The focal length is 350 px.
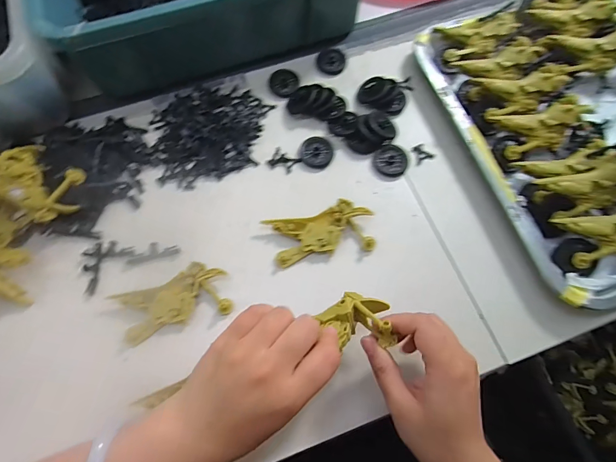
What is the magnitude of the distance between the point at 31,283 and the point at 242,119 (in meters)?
0.262

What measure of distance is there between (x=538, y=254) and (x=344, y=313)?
0.197 meters

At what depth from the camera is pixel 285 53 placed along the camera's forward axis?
433 mm

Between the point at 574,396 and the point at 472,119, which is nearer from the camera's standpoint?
the point at 472,119

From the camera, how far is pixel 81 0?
441 mm

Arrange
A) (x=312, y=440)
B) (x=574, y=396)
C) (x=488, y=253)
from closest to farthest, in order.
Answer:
(x=312, y=440)
(x=488, y=253)
(x=574, y=396)

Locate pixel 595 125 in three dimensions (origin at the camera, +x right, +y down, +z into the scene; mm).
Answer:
(283, -104, 344)

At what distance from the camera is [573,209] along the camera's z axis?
323 mm

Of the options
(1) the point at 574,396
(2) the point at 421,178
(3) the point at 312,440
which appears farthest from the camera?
(1) the point at 574,396

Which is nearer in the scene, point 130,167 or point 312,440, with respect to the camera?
point 312,440

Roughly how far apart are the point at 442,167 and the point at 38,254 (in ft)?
1.357

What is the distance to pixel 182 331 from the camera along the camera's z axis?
318mm

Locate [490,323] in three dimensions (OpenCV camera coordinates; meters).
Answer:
(0.165, 0.084, 0.317)

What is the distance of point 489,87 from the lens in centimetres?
36.1

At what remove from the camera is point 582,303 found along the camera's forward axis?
29.9 cm

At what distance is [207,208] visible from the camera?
0.358 meters

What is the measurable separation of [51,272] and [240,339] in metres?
0.234

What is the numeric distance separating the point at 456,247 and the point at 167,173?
12.04 inches

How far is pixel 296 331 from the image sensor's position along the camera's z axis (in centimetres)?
22.2

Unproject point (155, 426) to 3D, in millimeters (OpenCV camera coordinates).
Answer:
(-92, 118, 212)

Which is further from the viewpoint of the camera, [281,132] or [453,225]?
[281,132]

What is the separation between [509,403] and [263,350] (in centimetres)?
78.4

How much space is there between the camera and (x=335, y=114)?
0.391 m
